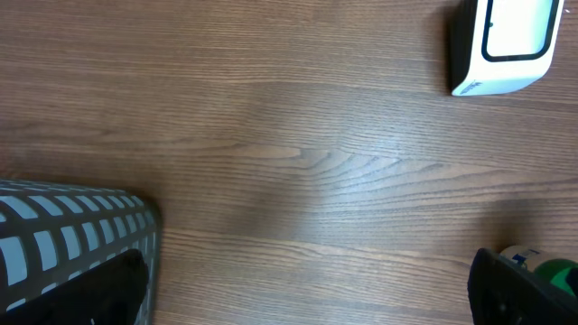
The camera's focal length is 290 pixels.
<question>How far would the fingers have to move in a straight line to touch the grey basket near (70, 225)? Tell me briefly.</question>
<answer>Looks like 19.0 cm.</answer>
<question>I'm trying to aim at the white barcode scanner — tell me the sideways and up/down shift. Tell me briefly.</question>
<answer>Shift 22.9 cm right and 6.4 cm up.</answer>
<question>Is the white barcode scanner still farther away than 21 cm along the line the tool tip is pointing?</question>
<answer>Yes.</answer>
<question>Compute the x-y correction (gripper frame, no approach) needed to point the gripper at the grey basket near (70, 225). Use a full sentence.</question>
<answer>It's 15.4 cm left and 5.8 cm down in the gripper's frame.</answer>
